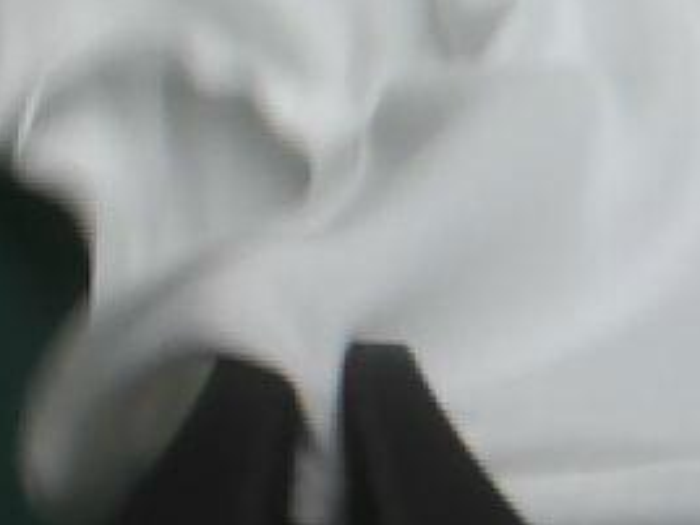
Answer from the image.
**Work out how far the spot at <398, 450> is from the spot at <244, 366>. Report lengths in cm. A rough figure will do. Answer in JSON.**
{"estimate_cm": 2}

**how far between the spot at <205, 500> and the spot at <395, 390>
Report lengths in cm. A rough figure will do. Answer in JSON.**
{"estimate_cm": 2}

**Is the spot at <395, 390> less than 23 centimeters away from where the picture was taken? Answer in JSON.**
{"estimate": true}

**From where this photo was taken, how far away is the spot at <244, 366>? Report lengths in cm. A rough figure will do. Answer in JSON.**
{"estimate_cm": 11}

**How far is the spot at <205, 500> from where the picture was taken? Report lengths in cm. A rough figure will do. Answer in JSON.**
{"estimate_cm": 9}

